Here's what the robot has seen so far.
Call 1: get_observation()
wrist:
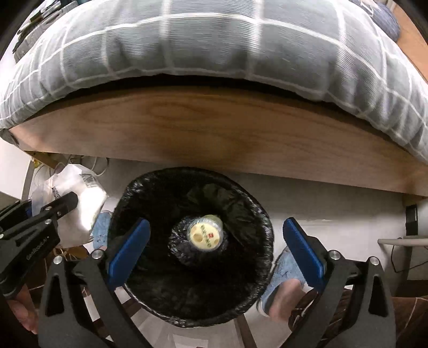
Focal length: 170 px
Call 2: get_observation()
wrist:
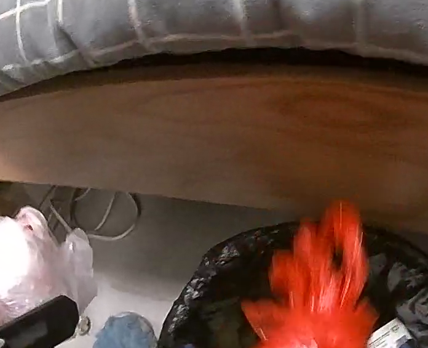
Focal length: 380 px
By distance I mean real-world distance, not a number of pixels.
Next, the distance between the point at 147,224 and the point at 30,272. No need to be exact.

56 cm

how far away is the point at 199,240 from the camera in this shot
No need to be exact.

64 cm

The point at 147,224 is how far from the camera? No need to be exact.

70 cm

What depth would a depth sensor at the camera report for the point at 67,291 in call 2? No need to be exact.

16 cm

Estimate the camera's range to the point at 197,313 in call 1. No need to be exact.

21 cm

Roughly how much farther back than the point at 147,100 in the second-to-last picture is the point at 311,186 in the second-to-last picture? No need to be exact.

40 cm

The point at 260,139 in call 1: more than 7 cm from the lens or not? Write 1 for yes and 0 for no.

1

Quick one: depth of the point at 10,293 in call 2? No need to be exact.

13 cm

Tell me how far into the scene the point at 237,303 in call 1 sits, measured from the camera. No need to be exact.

21 cm

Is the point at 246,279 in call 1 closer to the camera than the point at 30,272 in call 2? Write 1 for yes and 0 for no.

0

